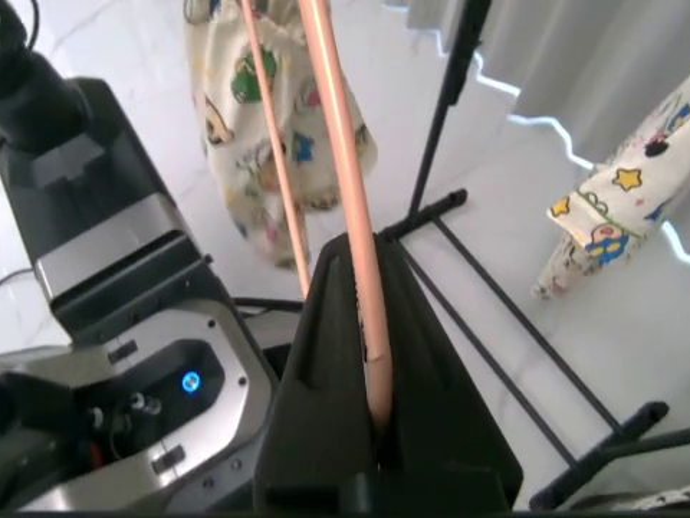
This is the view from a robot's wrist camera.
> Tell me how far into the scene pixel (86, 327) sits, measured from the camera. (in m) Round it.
0.43 meters.
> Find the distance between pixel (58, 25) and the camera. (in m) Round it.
1.61 meters.
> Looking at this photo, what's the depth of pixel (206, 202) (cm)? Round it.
131 centimeters.
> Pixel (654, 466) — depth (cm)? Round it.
105 centimeters.
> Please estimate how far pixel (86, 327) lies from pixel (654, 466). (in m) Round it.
1.18 meters.
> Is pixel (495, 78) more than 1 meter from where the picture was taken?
Yes.
